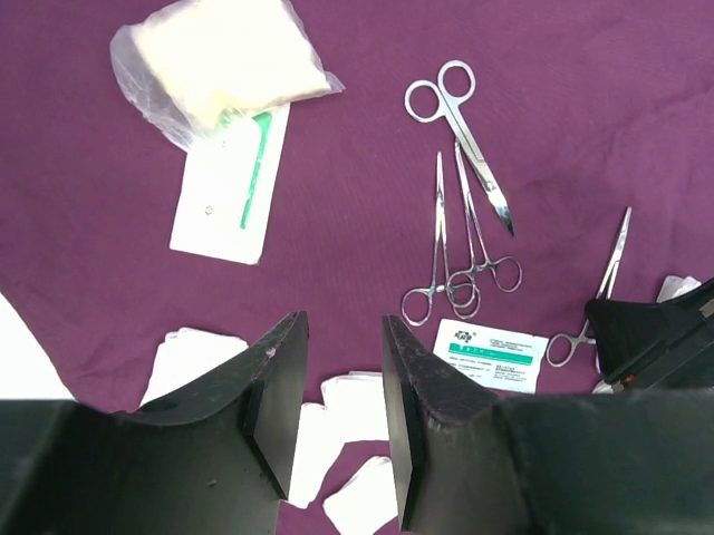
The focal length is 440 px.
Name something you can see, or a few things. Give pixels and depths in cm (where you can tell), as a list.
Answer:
- white-and-green packet (228, 177): 28.7 cm
- clear plastic bag (218, 61)
- small printed sachet (492, 354): 34.5 cm

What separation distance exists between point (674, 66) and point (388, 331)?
352mm

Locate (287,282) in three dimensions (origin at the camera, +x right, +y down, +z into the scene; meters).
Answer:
(-0.052, 0.006, 0.309)

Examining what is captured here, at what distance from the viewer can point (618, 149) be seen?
0.332 m

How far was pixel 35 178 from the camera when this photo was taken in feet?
0.886

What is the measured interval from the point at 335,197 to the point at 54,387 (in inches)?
9.18

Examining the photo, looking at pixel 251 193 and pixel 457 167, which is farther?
pixel 457 167

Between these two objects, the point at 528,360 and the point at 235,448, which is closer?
the point at 235,448

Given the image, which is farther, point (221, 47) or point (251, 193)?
point (251, 193)

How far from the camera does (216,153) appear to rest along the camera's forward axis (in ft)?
0.928

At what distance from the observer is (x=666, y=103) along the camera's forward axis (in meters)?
0.331

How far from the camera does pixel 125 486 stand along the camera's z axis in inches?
1.73

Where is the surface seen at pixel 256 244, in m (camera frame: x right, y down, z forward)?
(-0.071, -0.020, 0.299)

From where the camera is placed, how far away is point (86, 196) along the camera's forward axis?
277mm

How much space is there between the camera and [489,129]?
1.029 ft

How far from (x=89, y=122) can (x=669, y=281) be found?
1.464 feet

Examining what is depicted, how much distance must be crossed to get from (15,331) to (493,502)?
0.345 meters

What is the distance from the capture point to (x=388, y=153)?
1.003 feet
